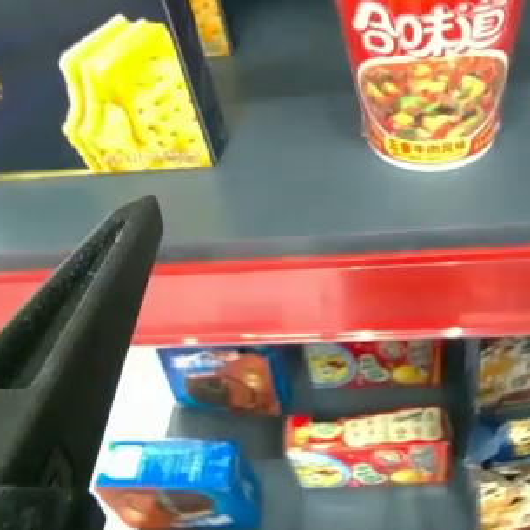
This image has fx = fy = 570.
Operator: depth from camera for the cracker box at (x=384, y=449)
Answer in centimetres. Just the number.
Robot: 51.2
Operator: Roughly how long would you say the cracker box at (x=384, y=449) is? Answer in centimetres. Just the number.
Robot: 14.7
